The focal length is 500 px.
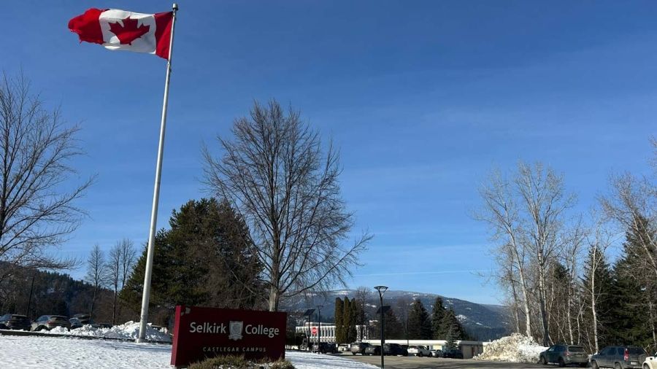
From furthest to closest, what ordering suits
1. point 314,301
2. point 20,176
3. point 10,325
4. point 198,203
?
1. point 198,203
2. point 10,325
3. point 314,301
4. point 20,176

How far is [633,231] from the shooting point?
123 ft

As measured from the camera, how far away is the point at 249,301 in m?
28.1

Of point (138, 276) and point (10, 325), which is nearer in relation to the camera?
point (10, 325)

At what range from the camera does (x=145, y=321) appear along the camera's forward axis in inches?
707

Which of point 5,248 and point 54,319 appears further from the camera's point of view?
point 54,319

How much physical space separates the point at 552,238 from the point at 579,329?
12.7 m

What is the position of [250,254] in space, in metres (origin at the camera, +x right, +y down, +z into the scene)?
(-3.92, 3.52, 25.08)

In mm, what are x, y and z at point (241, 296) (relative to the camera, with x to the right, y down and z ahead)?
(-4582, 5935, 26312)

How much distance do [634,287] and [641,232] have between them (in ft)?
75.0

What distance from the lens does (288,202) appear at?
25.0 meters

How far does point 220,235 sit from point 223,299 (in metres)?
3.81

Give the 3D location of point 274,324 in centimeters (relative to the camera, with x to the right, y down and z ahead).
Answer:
(-164, 425, 1502)

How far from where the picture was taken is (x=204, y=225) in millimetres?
25344

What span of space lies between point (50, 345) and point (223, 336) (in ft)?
19.9

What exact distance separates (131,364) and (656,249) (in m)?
34.6

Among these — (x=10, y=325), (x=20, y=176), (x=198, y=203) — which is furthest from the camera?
(x=198, y=203)

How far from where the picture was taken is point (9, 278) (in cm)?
2186

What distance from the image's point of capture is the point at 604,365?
94.2 feet

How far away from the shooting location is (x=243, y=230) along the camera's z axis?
80.8 feet

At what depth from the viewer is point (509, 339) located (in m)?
45.2

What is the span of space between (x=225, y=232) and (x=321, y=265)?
5198 mm

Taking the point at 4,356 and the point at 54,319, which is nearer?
the point at 4,356
